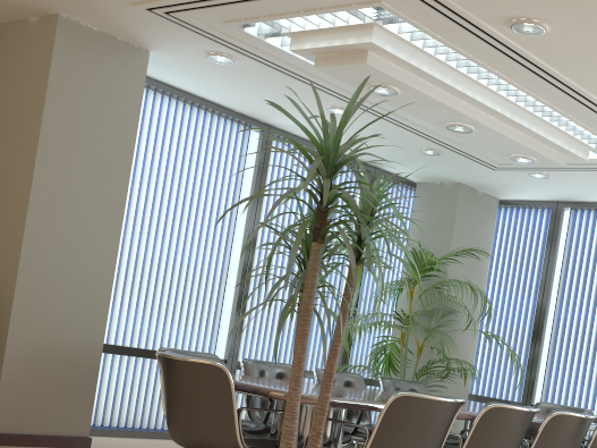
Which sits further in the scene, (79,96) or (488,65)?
(79,96)

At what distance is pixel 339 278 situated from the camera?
1069cm

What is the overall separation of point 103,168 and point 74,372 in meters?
1.52

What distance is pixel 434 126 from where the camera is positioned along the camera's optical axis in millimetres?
8625

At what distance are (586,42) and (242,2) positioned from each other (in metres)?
2.08

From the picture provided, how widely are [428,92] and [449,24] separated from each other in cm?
99

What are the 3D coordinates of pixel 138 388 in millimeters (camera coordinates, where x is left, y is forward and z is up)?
(1415, 8880, -1458)

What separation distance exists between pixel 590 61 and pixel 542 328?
5.06 meters

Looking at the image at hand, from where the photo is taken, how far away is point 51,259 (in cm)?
732

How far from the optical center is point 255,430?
6.86 meters

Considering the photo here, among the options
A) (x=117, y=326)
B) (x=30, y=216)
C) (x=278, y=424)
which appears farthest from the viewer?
(x=117, y=326)

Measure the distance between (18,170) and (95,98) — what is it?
77cm

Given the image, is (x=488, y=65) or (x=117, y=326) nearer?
(x=488, y=65)

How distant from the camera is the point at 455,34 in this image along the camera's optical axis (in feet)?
20.5

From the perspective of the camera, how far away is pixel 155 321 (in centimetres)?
896

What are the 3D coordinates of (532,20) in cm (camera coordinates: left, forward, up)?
(-133, 575, 114)

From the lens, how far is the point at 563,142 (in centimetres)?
812

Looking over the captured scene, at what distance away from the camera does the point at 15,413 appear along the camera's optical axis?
7.12m

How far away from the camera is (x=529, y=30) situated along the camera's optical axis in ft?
19.1

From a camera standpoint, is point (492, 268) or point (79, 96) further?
point (492, 268)

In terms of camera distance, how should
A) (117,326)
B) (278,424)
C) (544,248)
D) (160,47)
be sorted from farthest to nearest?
(544,248) → (117,326) → (160,47) → (278,424)

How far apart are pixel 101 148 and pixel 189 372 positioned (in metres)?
2.47

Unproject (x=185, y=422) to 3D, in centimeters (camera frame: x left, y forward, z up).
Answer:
(66, 581, -116)
